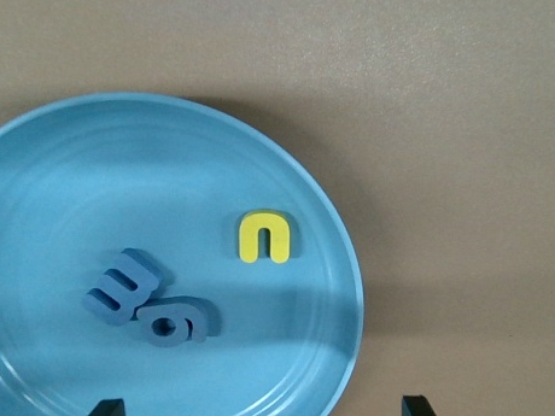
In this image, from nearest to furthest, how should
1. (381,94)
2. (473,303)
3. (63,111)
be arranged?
1. (63,111)
2. (381,94)
3. (473,303)

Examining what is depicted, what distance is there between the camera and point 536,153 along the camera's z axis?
0.215 m

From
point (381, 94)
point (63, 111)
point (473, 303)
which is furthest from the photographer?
point (473, 303)

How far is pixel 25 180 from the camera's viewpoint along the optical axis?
21.1 centimetres

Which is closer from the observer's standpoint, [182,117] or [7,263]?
[182,117]

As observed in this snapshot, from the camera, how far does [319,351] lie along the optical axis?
22.7cm

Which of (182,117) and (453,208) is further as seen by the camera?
(453,208)

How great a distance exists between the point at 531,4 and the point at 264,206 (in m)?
0.145

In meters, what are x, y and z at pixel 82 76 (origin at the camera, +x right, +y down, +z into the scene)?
(-0.084, -0.057, 0.209)

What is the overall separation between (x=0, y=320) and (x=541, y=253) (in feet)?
0.879

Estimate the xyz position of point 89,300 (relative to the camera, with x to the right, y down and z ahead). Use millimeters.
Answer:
(-89, 44, 223)

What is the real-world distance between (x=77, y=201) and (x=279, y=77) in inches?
4.24

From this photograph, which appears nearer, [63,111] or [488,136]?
[63,111]

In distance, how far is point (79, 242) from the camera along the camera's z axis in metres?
0.222

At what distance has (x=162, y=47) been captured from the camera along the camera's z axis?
20.6cm

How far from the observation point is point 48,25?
0.204m

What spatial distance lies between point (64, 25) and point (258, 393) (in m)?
0.194

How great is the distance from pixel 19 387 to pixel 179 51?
182 mm

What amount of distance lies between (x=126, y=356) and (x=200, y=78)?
142 millimetres

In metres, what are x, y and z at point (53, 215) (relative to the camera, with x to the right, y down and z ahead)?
(-0.103, 0.004, 0.219)

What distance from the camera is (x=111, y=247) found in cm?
22.3

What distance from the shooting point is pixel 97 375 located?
0.238 meters

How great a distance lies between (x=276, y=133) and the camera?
0.214 m
